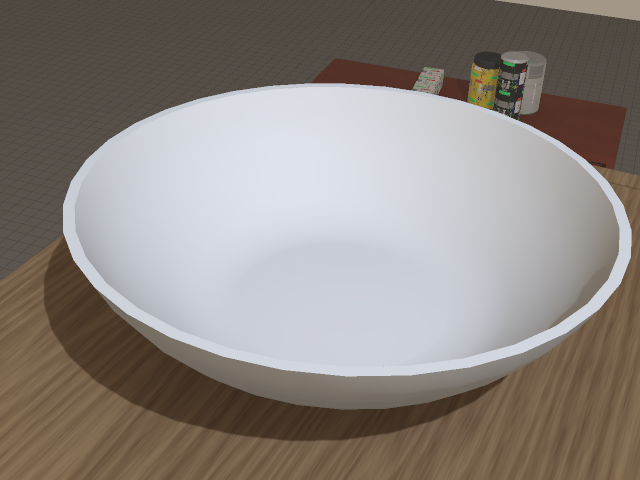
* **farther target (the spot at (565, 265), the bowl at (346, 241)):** the bowl at (346, 241)
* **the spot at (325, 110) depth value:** 31.3 centimeters
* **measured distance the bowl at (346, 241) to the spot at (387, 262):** 1.7 centimeters
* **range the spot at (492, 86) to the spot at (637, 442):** 166.3 centimeters
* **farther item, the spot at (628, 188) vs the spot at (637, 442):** the spot at (628, 188)
